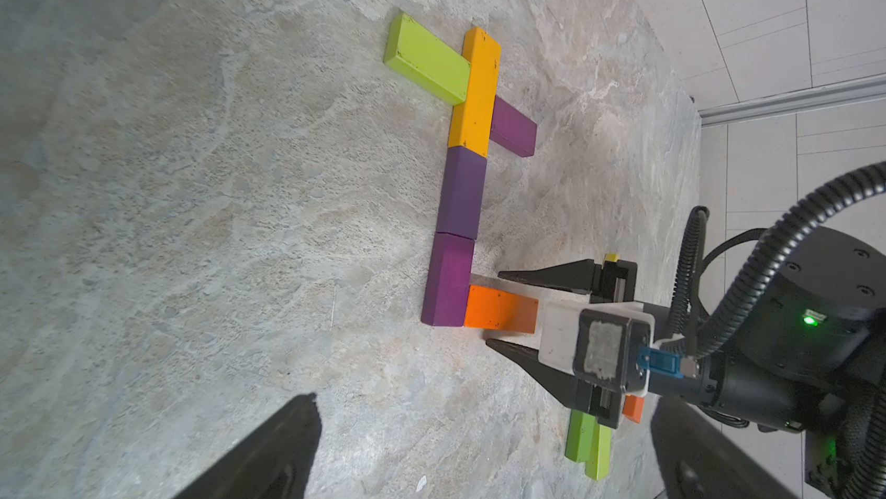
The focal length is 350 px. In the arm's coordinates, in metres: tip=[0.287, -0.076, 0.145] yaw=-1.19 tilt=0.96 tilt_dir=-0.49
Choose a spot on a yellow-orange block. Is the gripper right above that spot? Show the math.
Yellow-orange block: at (476, 86)
Going straight down, the gripper lands at: (303, 327)
Gap right in the image ≈ 0.108 m
Gap up in the image ≈ 0.149 m
Image right, in the arm's axes = (cos(yaw), sin(yaw)) = (cos(-1.19), sin(-1.19)) = (0.372, -0.928)
Image up, in the arm's axes = (-sin(yaw), cos(yaw)) = (0.928, 0.372)
Move = gap right × image right + gap up × image up = 0.108 × (0.372, -0.928) + 0.149 × (0.928, 0.372) = (0.178, -0.045) m
Goal = tip + move = (0.287, -0.076) + (0.178, -0.045) = (0.465, -0.121) m
Distance to move = √(0.178² + (-0.045)²) = 0.184 m
Lined up (within 0.02 m)? 0.184 ≥ 0.02, so no
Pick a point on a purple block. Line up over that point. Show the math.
Purple block: at (514, 128)
Going straight down, the gripper lands at: (303, 327)
Gap right in the image ≈ 0.157 m
Gap up in the image ≈ 0.130 m
Image right, in the arm's axes = (cos(yaw), sin(yaw)) = (cos(-1.19), sin(-1.19)) = (0.372, -0.928)
Image up, in the arm's axes = (-sin(yaw), cos(yaw)) = (0.928, 0.372)
Move = gap right × image right + gap up × image up = 0.157 × (0.372, -0.928) + 0.130 × (0.928, 0.372) = (0.179, -0.097) m
Goal = tip + move = (0.287, -0.076) + (0.179, -0.097) = (0.466, -0.173) m
Distance to move = √(0.179² + (-0.097)²) = 0.204 m
Lined up before moving (within 0.02 m)? 0.204 ≥ 0.02, so no
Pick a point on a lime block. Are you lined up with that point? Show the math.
Lime block: at (425, 58)
Going straight down, the gripper lands at: (303, 327)
Gap right in the image ≈ 0.063 m
Gap up in the image ≈ 0.155 m
Image right, in the arm's axes = (cos(yaw), sin(yaw)) = (cos(-1.19), sin(-1.19)) = (0.372, -0.928)
Image up, in the arm's axes = (-sin(yaw), cos(yaw)) = (0.928, 0.372)
Move = gap right × image right + gap up × image up = 0.063 × (0.372, -0.928) + 0.155 × (0.928, 0.372) = (0.167, -0.001) m
Goal = tip + move = (0.287, -0.076) + (0.167, -0.001) = (0.454, -0.077) m
Distance to move = √(0.167² + (-0.001)²) = 0.167 m
Lined up (within 0.02 m)? 0.167 ≥ 0.02, so no
